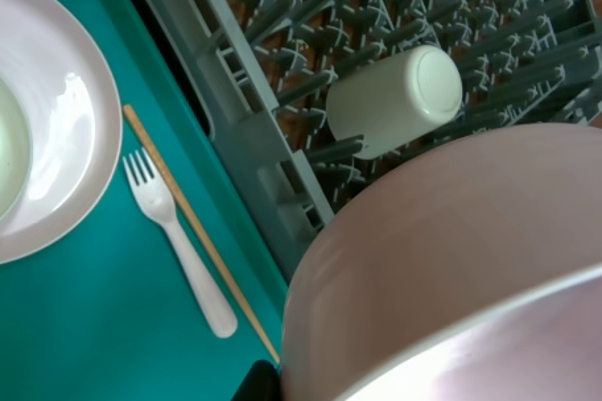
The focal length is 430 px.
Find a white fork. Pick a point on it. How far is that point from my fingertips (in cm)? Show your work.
Where the fingertips would meet: at (278, 381), depth: about 9.5 cm
White fork: at (151, 190), depth: about 31.7 cm
Forward = object depth - fingertip depth = 31.7 - 9.5 = 22.2 cm
Right of the fingertips: about -9.6 cm
Down from the fingertips: about -6.3 cm
Total distance = sqrt(forward^2 + right^2 + down^2) = sqrt(22.2^2 + (-9.6)^2 + (-6.3)^2) = 25.0 cm
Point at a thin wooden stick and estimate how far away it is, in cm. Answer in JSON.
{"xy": [130, 114], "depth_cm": 30.9}
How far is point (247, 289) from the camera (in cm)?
36.0
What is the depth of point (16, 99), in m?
0.261
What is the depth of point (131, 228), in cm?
31.5
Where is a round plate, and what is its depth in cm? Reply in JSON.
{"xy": [12, 25], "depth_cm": 27.2}
